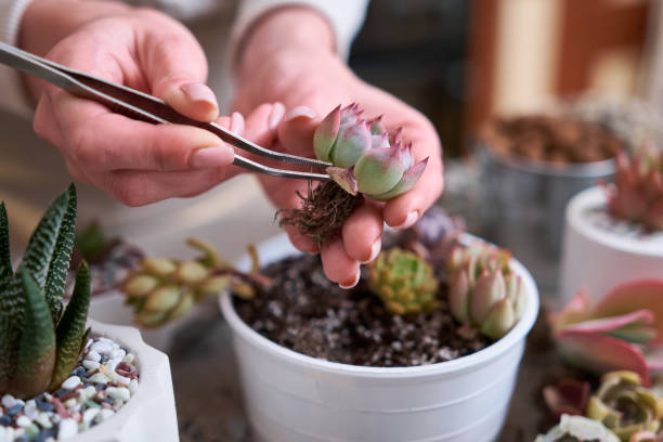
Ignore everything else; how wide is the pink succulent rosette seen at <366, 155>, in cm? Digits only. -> 4.4
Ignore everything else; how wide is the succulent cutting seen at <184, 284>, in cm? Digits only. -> 3.3
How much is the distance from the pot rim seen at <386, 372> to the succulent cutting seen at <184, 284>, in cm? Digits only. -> 11.7
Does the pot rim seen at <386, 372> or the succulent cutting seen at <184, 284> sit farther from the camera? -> succulent cutting
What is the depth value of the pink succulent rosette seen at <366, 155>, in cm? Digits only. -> 35.4
